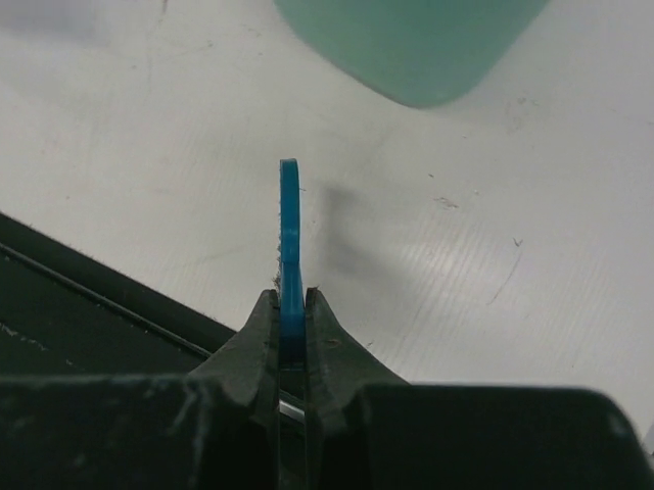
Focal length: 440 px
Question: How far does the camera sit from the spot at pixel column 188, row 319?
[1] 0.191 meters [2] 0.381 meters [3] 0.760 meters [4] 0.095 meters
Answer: [2] 0.381 meters

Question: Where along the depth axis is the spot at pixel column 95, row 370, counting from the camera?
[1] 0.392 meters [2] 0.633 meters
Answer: [1] 0.392 meters

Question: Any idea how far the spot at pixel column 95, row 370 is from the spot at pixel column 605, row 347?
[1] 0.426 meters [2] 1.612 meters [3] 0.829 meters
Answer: [1] 0.426 meters

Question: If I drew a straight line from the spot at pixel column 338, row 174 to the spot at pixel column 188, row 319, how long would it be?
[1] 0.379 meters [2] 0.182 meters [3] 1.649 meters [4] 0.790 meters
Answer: [2] 0.182 meters

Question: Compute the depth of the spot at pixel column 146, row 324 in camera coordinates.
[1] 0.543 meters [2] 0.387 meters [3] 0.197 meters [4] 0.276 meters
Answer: [2] 0.387 meters

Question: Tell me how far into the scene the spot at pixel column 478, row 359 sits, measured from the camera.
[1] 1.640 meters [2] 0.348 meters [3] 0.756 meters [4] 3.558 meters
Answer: [2] 0.348 meters

